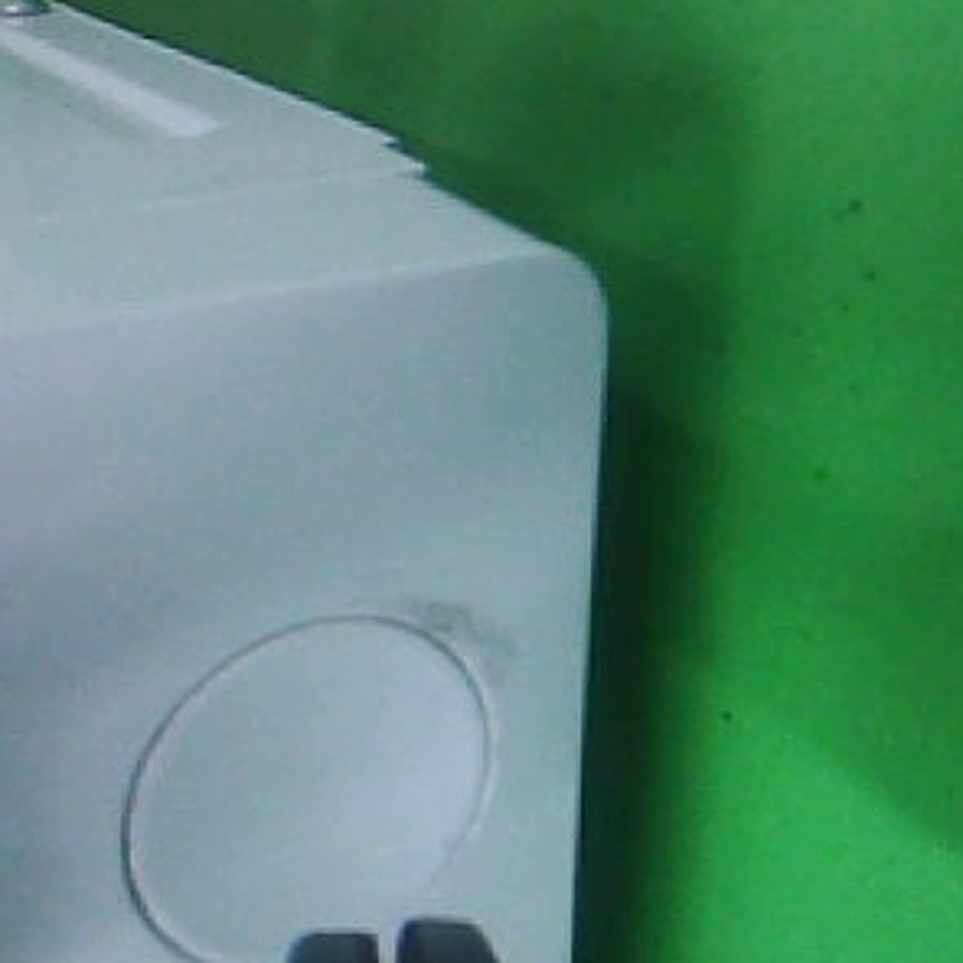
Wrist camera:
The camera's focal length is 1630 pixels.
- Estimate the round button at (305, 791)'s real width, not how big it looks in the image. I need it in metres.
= 0.034
